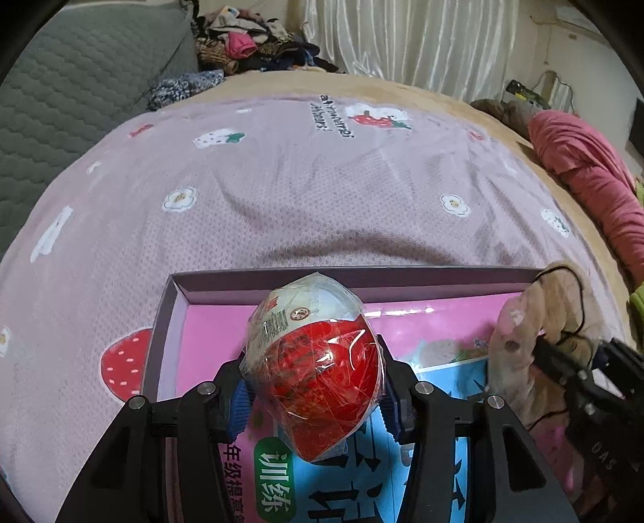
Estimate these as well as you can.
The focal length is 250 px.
- How far apart, point to point, are point <194, 107> and point <226, 212>? Use cm. No need to be exact. Digits only.
= 45
- Would point <194, 107> be more than 100cm from the camera in this shot? (yes/no)
= no
- Quick one: point <226, 212> nearer the lens than point <435, 176>? (yes/no)
= yes
- nearer the camera? point <472, 333> or point <380, 394>
= point <380, 394>
- How far do you reckon point <513, 366> is from point <460, 119>? Use cm. No need to be exact. Digits only.
= 73
- If you measured from the camera, would point <513, 366> or point <460, 119> be closer?
= point <513, 366>
